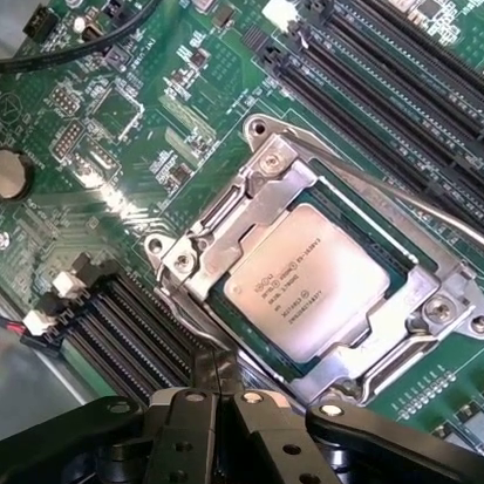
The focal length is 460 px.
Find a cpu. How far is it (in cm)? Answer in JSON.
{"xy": [306, 299], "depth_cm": 15.0}
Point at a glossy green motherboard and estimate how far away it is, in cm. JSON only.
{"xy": [143, 108], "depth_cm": 17.0}
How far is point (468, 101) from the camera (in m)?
0.14
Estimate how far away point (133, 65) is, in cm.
17.0
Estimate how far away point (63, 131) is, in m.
0.18
